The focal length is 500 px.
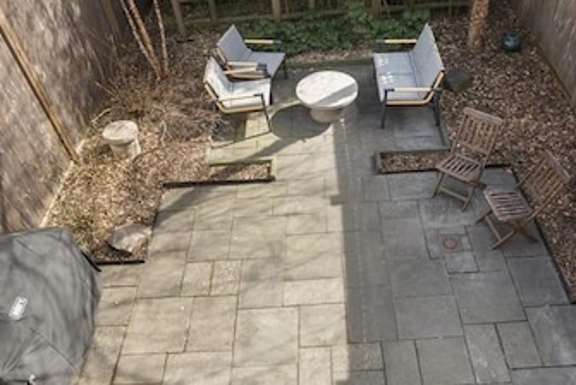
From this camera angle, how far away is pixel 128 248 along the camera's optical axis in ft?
18.9

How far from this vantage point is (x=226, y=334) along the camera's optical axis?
16.3 feet

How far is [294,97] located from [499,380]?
5107 mm

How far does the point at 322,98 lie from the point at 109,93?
328 cm

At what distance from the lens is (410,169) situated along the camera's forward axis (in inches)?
251

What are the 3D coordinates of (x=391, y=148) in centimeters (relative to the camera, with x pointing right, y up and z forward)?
(142, 58, 676)

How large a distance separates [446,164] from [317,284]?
6.90ft

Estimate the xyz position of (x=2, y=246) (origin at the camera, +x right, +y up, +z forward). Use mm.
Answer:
(-2502, -493, 4591)

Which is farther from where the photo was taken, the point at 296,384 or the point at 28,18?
the point at 28,18

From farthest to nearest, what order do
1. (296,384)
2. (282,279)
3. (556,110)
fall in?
1. (556,110)
2. (282,279)
3. (296,384)

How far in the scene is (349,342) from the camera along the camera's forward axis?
186 inches

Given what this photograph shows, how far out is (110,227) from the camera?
614 cm

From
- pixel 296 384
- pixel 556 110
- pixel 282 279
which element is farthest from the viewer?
pixel 556 110

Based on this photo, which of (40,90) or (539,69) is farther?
(539,69)

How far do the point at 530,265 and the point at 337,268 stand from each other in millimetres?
2054

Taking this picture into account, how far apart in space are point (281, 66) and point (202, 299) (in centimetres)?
438

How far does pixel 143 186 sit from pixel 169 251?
1.20 metres

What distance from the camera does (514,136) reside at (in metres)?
6.61

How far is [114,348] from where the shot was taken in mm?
4982

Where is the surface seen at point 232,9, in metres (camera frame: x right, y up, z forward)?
(-0.98, 3.37, 9.59)

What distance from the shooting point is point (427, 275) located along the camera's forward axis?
5191mm

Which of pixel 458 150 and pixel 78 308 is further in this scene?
pixel 458 150

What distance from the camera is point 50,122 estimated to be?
6.51 metres
